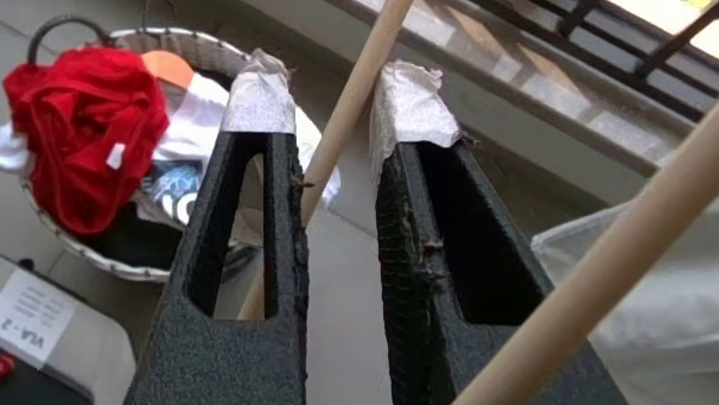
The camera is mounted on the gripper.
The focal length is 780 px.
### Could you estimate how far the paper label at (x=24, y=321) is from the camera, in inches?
40.1 in

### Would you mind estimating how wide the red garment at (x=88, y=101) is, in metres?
0.170 m

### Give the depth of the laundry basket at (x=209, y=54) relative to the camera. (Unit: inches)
43.4 in

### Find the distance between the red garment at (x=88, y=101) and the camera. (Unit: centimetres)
97.3 cm

